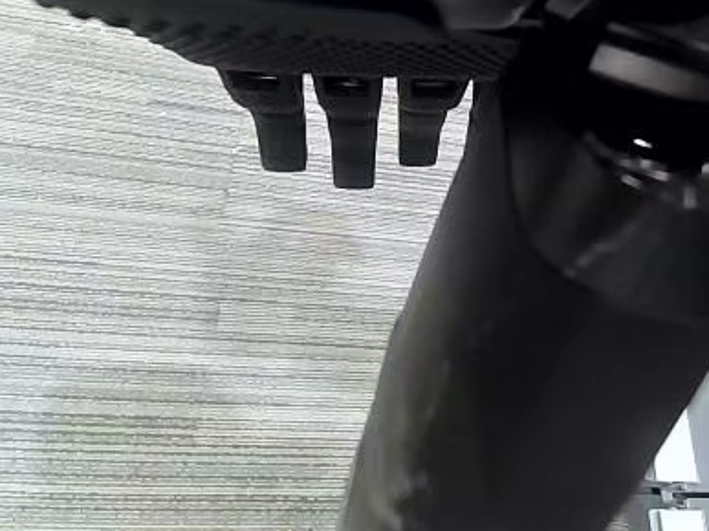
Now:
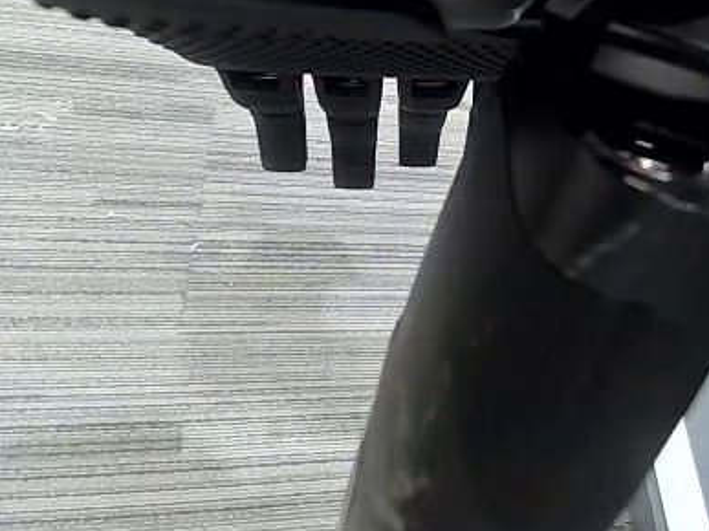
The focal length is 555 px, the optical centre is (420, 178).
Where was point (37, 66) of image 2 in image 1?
out of view
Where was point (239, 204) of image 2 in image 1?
hidden
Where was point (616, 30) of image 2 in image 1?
on the gripper
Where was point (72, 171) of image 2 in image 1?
[125, 77]
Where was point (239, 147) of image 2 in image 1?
hidden
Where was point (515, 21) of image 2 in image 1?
on the gripper
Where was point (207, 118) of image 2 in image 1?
hidden
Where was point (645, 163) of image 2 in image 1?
on the gripper
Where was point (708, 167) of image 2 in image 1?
on the gripper
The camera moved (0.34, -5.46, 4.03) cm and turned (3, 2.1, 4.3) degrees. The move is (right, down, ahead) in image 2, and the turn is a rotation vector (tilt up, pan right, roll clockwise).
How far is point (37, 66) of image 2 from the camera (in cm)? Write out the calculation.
Match in image 1: out of view, so can't triangulate
Estimated depth ≈ 73.3 cm
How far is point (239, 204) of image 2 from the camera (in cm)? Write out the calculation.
Match in image 1: hidden, so can't triangulate
Estimated depth ≈ 69.5 cm
